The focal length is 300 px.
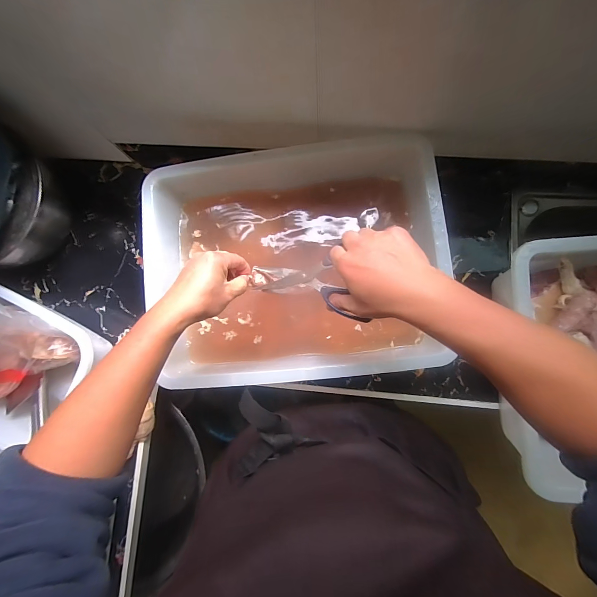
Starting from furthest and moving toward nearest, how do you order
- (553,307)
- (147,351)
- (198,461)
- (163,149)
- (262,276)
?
1. (198,461)
2. (163,149)
3. (553,307)
4. (262,276)
5. (147,351)

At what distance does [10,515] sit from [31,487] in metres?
0.02

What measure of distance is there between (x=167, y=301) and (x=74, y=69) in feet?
1.38

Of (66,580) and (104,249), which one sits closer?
(66,580)

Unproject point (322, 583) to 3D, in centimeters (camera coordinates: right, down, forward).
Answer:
(1.5, 18.2, 19.4)

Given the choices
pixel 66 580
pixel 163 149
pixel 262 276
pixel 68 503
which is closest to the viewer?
pixel 66 580

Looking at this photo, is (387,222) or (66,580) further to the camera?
(387,222)

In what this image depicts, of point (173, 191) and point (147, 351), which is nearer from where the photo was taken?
point (147, 351)

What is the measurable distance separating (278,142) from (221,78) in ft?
0.44

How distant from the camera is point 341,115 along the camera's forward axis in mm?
534

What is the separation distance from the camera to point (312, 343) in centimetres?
57.7

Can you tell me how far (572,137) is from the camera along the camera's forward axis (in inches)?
23.12

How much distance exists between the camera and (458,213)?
626 mm

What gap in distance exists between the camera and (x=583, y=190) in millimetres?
623

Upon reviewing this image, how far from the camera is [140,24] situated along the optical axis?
0.45 m

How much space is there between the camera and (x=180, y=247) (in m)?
0.59

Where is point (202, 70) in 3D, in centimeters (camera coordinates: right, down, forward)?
(-15.7, -37.6, 50.3)

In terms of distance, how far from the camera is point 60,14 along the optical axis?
0.42 meters

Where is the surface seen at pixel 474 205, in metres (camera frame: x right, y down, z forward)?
(0.359, -0.189, 0.621)

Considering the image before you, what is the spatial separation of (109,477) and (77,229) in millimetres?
575

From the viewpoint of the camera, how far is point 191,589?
187 mm

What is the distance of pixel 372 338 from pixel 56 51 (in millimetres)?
665

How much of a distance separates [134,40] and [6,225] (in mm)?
375
